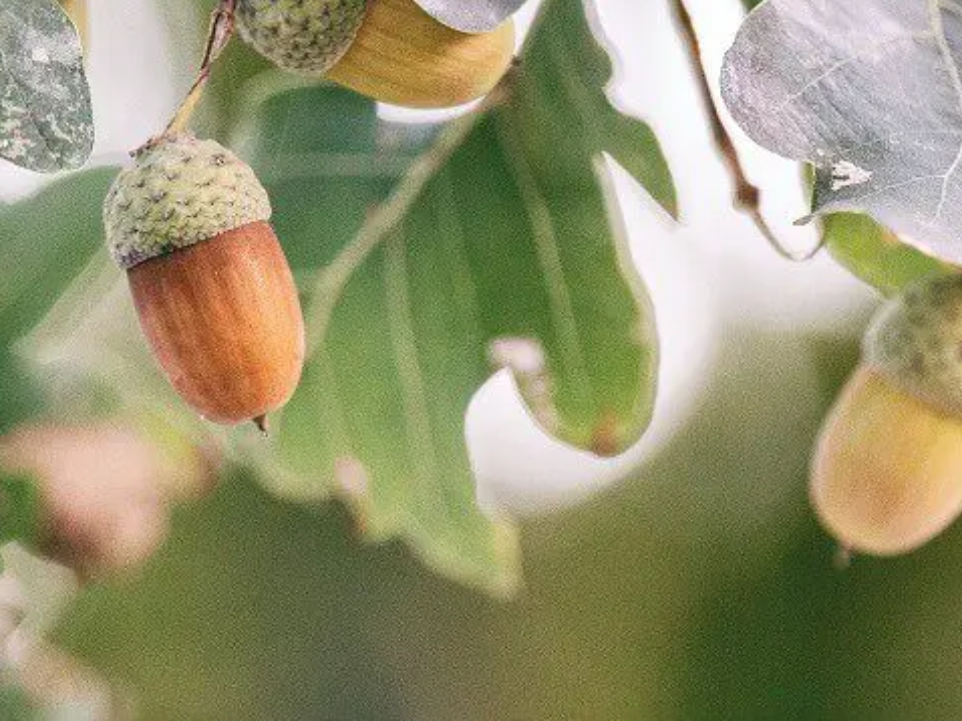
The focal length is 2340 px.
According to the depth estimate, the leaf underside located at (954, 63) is 8 inches from the camera.
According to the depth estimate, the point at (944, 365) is 10 inches from the camera.
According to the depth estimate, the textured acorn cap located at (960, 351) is 10 inches from the camera.
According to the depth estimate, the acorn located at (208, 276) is 8 inches from the camera.
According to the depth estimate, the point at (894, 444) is 10 inches from the camera.
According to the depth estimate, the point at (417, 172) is 12 inches from the camera.
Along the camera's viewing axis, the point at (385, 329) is 12 inches out.
